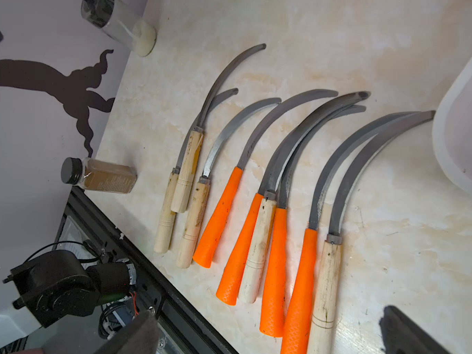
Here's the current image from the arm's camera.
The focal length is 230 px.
[request] Which side of the orange handle seen at [212, 235] are the jaws on in the picture, left or right?
A) right B) left
[reply] A
[request] Tell me: right or left, which way does the wooden handle seen at [322, 332] have to move to be centred across the width of the photo?
A) right B) left
[reply] B
[request] Judging by the image, which way, down or up, should the orange-handled sickle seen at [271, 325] go to reach the orange handle seen at [212, 235]?
A) down B) up
[reply] B
[request] On the screen, to get to the wooden handle seen at [322, 332], which vertical direction does the orange handle seen at [212, 235] need to take?
A) down B) up
[reply] A
